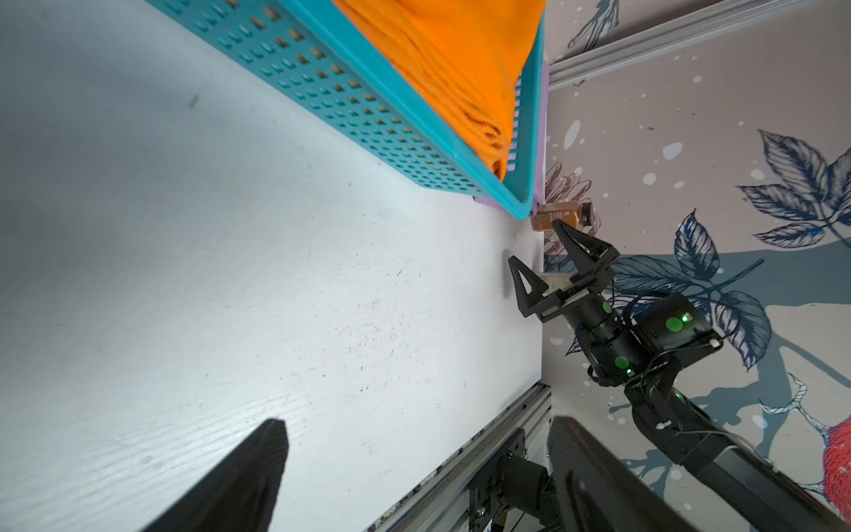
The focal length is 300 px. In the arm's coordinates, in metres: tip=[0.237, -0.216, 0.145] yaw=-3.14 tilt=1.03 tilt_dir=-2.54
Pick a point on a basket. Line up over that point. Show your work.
Basket: pixel (297, 43)
Spot straight below the gripper: (236, 358)
Error right in the picture ~ -0.006 m (measured parallel to the ground, though from here the point appears right of the landing spot)
Error up in the picture ~ 0.143 m
Picture right, in the arm's axes = (cos(yaw), sin(yaw)) = (cos(-3.14), sin(-3.14)) = (-1.000, -0.002)
Picture up, in the arm's axes = (-sin(yaw), cos(yaw)) = (0.002, -1.000)
Move = error right * picture right + error up * picture up = -0.006 * (-1.000, -0.002) + 0.143 * (0.002, -1.000) = (0.006, -0.143) m
Goal = tip + move = (0.237, -0.216) + (0.006, -0.143) = (0.243, -0.359) m
Length of the move = sqrt(0.006**2 + (-0.143)**2) = 0.143 m
Lined up to begin with (within 0.02 m)? 0.143 >= 0.02, so no
